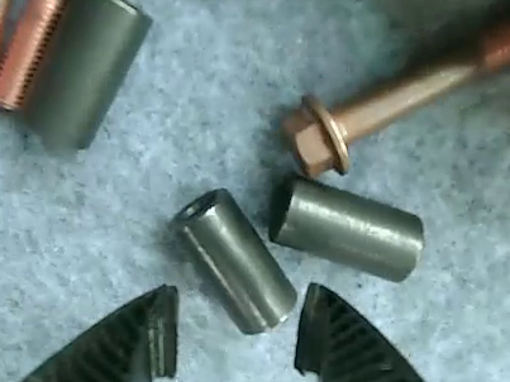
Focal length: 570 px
the sleeve seen at 236,261 width across: 0.018 metres
the sleeve seen at 236,261 end-to-end length: 0.038 metres
